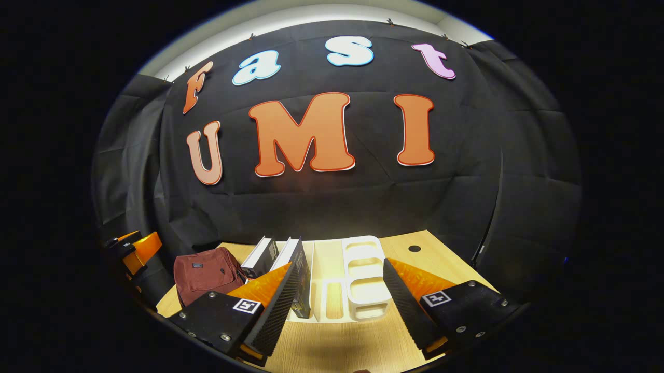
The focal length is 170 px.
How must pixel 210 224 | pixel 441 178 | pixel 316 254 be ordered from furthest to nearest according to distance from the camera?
pixel 210 224, pixel 441 178, pixel 316 254

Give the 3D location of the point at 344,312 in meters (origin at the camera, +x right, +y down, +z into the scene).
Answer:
(0.032, 0.374, 0.341)

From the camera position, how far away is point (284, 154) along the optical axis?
54.1 cm

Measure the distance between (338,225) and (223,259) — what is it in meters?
0.484

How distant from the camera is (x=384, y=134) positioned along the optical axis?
50.7 centimetres

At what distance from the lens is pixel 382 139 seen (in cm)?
51.4

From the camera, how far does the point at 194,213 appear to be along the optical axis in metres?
0.637

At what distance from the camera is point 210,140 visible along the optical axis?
52.5 centimetres

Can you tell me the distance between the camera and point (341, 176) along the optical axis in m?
0.575

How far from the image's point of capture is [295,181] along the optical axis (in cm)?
58.5

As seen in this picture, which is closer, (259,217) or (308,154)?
(308,154)

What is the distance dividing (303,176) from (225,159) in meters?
0.332

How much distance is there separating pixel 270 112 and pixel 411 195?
629 millimetres

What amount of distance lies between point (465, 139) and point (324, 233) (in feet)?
2.517

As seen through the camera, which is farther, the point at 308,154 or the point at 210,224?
the point at 210,224

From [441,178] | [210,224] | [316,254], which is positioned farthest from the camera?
[210,224]

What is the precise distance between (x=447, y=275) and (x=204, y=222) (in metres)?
1.088

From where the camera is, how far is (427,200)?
0.624 metres

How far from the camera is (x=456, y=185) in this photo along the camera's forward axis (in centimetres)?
57.5

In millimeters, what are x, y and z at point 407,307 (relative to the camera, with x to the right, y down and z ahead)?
(48, 85, 74)

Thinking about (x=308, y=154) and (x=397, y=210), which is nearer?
(x=308, y=154)

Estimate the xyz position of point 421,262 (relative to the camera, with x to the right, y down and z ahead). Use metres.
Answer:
(0.329, 0.298, 0.506)

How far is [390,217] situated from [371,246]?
282 mm
